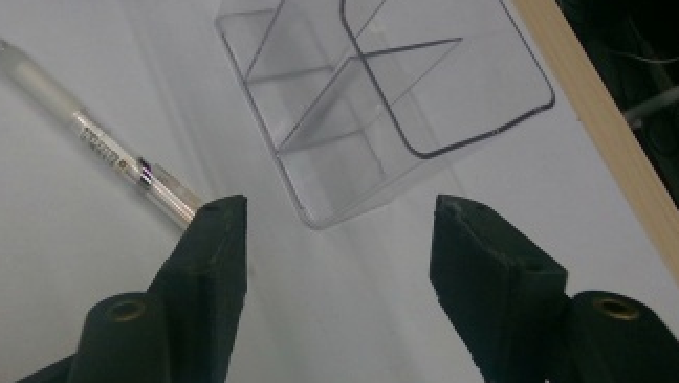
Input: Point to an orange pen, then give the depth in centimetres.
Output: I can't spot any orange pen.
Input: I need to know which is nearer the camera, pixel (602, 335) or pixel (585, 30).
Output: Should be pixel (602, 335).
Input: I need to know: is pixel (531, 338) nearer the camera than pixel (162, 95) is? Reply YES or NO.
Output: YES.
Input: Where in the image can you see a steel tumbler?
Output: I'd need a view that shows the steel tumbler, and this one doesn't.
